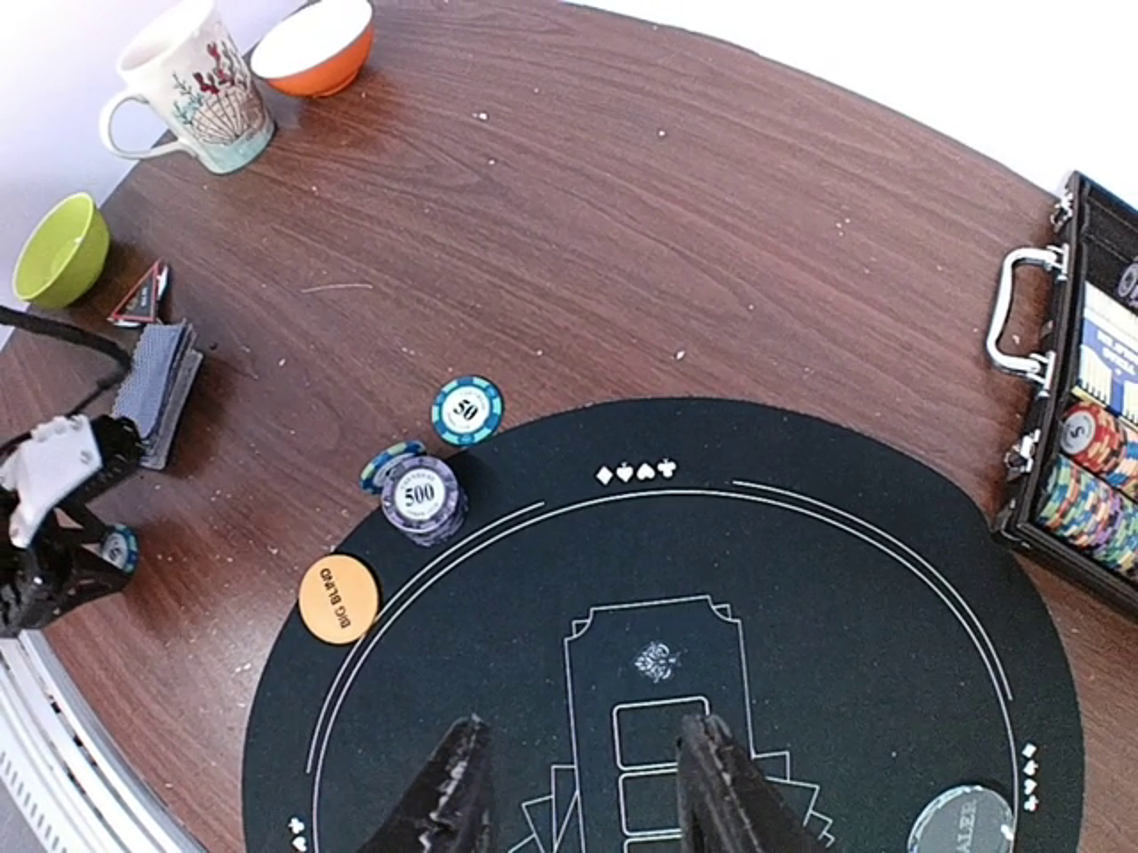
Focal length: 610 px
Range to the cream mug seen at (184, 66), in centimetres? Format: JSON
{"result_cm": 32.8}
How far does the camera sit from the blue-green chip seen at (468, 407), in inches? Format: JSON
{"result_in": 13.1}
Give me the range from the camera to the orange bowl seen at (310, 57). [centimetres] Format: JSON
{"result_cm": 41.0}
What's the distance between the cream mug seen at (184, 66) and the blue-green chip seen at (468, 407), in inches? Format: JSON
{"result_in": 13.6}
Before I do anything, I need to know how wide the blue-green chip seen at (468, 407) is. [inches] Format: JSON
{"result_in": 1.6}
